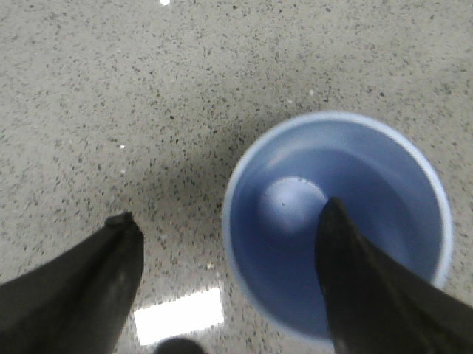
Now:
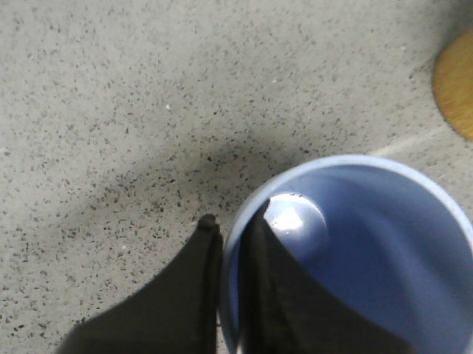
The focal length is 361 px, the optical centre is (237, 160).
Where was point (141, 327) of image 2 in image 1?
on the gripper
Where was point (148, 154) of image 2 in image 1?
[448, 42]
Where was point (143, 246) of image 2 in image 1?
[428, 119]
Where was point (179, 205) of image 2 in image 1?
[467, 93]
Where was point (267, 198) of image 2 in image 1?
moved
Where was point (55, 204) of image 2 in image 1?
[360, 62]
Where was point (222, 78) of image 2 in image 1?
out of view
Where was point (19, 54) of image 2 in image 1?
out of view
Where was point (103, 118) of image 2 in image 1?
[415, 2]
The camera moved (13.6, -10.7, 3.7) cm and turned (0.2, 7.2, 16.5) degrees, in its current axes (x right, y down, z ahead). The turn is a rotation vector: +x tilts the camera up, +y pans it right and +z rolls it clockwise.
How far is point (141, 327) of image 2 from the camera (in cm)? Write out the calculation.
Match in image 1: it moves with the camera, so can't triangulate
Depth ~ 6.1 cm
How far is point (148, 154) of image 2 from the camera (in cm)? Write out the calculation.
Match in image 1: (448, 42)
Lens distortion: small
Corrected for the turn = (448, 42) rotated by (-0.2, -7.2, -16.5) degrees = (353, 4)
Disparity in x = 353 - 148 = 205 px
Pixels from centre = 353 - 237 = 116 px
Depth = (focal length * move right - pixels from centre * move ahead) / disparity = (361 * 13.6 - 116 * 3.7) / 205 = (4909.6 - 429.2) / 205 = 4480.4 / 205 = 21.9 cm
